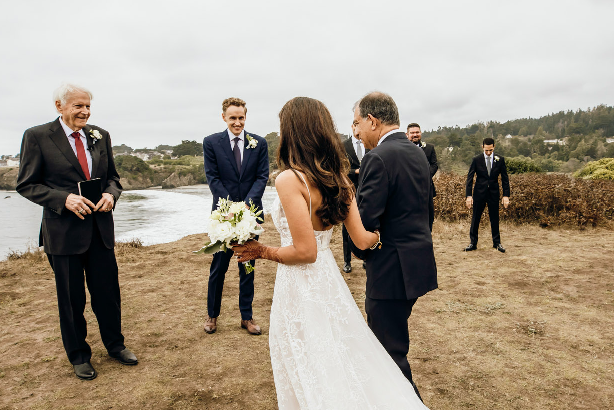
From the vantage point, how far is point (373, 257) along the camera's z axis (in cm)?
269

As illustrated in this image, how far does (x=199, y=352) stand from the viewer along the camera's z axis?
4376mm

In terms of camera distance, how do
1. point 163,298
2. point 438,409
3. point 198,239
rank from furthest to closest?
1. point 198,239
2. point 163,298
3. point 438,409

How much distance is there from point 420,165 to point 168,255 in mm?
7545

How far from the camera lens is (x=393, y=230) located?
2645 millimetres

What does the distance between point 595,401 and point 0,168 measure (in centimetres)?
4007

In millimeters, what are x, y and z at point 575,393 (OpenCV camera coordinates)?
(2402, 1677, 3223)

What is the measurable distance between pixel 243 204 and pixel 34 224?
17.1 meters

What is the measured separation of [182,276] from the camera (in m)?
7.40

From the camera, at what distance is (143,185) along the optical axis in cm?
3250

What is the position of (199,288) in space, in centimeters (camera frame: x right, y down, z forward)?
(-172, 140, 667)

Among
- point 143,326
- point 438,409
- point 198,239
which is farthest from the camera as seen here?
point 198,239

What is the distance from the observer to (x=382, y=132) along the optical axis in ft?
9.25

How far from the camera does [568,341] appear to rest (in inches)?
165

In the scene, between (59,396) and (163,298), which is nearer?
(59,396)

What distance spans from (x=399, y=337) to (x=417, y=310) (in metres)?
2.86

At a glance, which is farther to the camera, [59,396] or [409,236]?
[59,396]

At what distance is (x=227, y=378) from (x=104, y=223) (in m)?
1.92

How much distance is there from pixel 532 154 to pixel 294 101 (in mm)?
51683

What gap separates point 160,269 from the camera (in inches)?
312

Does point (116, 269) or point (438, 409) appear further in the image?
point (116, 269)

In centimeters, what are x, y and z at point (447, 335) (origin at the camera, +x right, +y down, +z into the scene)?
(169, 157, 452)

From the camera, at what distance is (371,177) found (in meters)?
2.59
